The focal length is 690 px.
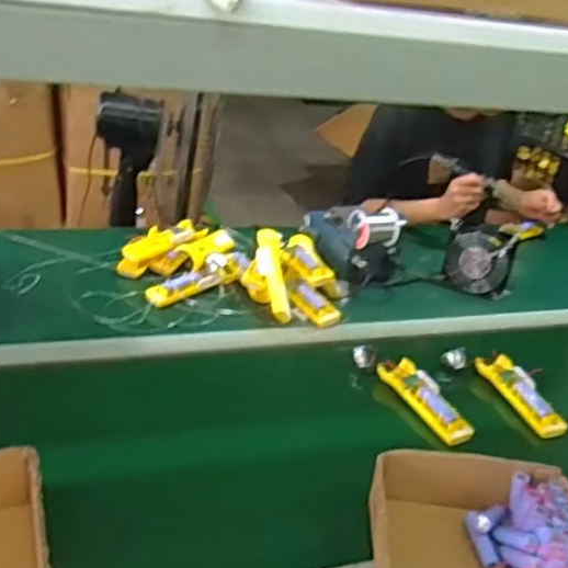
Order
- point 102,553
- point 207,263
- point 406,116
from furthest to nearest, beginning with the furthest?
point 406,116 → point 207,263 → point 102,553

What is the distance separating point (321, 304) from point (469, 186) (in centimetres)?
47.2

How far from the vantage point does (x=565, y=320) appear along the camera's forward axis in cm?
109.7

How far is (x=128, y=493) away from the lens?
0.960m

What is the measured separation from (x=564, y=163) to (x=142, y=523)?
1485mm

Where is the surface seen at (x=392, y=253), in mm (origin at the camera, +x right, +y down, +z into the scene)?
(200, -56, 1273)

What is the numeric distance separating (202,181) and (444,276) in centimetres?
55.0

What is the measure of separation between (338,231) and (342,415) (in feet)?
1.315

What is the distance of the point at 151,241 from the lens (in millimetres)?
1216

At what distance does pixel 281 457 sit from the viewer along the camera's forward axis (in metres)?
1.017

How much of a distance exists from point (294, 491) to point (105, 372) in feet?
1.070

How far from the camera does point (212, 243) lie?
1.247m

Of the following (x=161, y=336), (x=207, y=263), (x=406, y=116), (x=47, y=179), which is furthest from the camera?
(x=47, y=179)

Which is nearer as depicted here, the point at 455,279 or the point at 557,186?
the point at 455,279

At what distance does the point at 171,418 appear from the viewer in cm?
98.6

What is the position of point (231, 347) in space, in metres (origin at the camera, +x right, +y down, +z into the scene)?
(-0.077, 0.094, 1.019)

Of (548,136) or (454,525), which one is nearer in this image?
(454,525)

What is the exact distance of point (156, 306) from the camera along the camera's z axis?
3.627ft

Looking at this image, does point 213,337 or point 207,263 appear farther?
point 207,263

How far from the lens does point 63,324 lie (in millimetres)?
1053

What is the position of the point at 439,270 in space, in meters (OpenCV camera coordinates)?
(0.307, -0.027, 1.354)

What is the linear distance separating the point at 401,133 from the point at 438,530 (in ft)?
3.274

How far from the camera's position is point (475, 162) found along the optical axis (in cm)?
163.8
